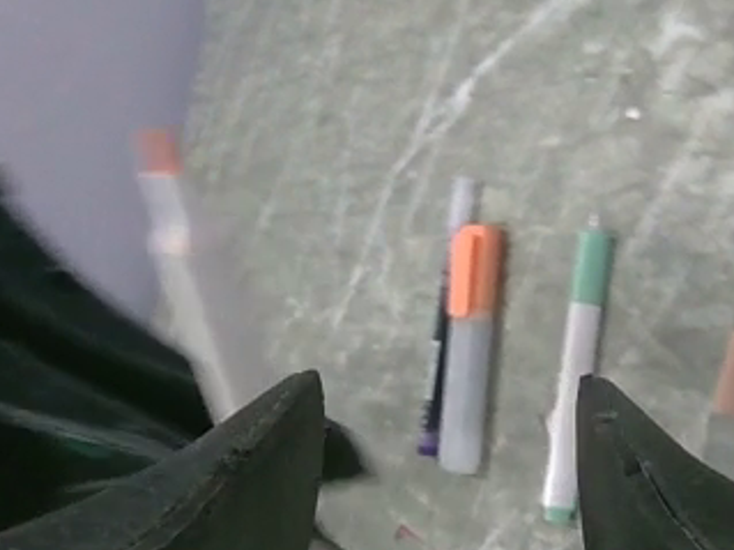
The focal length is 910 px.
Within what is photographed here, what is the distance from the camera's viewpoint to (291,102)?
641 mm

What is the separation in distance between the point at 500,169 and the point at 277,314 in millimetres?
233

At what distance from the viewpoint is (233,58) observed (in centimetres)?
73.4

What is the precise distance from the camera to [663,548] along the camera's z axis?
7.6cm

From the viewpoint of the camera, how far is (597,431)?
117 mm

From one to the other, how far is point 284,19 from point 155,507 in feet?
2.008

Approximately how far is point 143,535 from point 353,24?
0.528 metres

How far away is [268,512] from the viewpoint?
114 mm

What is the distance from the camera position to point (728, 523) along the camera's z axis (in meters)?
0.081

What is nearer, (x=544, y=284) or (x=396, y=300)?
(x=544, y=284)

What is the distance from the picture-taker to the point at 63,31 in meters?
0.778

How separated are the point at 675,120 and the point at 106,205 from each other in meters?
0.580

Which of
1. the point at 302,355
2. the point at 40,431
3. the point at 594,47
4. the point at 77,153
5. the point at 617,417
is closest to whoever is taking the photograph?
the point at 617,417

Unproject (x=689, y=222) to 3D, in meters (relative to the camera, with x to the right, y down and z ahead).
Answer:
(0.125, -0.021, 0.340)

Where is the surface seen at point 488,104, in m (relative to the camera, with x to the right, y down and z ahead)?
(0.062, -0.086, 0.454)

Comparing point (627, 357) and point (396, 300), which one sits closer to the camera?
point (627, 357)

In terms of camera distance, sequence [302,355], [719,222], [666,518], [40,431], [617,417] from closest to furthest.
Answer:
[666,518] → [617,417] → [40,431] → [719,222] → [302,355]

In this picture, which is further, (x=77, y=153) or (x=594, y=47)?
(x=77, y=153)

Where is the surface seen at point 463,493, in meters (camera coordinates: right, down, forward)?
(0.047, 0.106, 0.436)

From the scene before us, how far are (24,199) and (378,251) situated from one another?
1.277 ft

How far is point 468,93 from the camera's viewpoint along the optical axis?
470mm

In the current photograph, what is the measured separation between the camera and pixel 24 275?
0.215 m

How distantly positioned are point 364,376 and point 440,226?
10.3 centimetres
